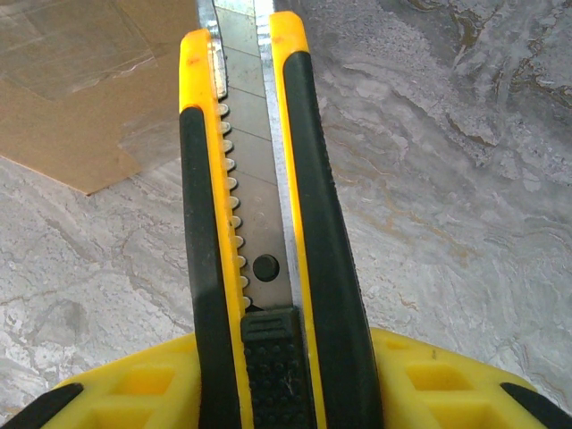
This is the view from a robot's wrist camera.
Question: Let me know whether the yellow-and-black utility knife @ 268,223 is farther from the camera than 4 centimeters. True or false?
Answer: True.

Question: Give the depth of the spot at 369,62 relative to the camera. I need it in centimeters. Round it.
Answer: 25 centimeters.

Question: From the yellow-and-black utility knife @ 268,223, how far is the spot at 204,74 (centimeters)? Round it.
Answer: 4 centimeters.

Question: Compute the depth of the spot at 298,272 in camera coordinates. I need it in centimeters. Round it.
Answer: 7 centimeters.

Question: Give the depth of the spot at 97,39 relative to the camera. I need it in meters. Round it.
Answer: 0.12 meters.

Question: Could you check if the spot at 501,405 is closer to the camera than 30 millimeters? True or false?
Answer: False.

